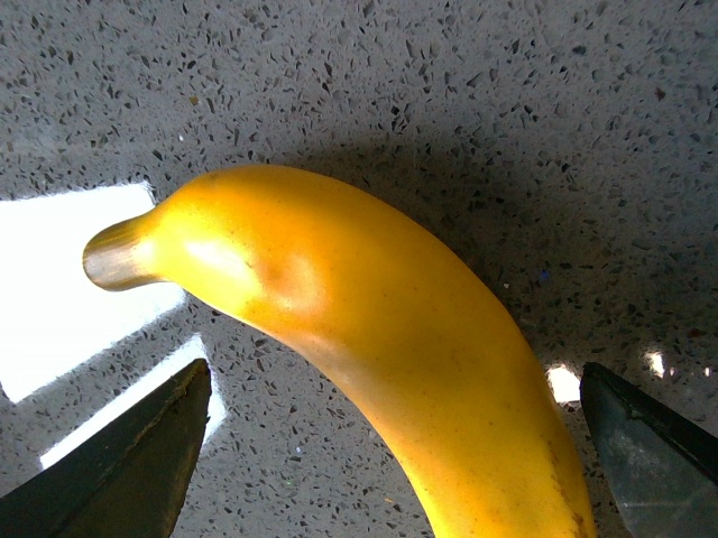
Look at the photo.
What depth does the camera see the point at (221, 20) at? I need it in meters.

0.110 m

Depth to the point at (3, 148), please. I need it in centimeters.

13.2 cm

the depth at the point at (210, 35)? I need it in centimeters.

11.1 cm

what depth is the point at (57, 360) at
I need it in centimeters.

15.0 cm

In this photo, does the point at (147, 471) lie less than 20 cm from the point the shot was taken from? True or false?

true

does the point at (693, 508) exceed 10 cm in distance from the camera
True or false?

false

